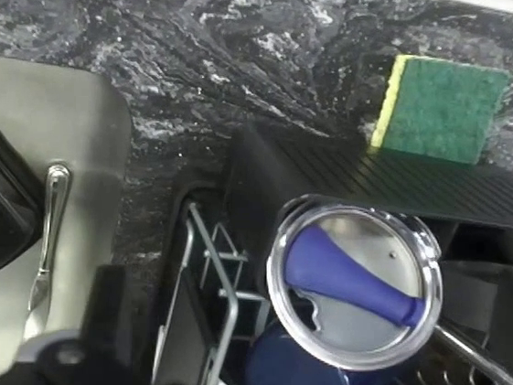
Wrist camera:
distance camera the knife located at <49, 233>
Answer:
61.9 centimeters
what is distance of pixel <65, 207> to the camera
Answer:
61.8 centimeters
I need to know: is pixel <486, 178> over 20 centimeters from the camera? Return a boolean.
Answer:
true
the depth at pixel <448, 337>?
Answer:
35.8 centimeters
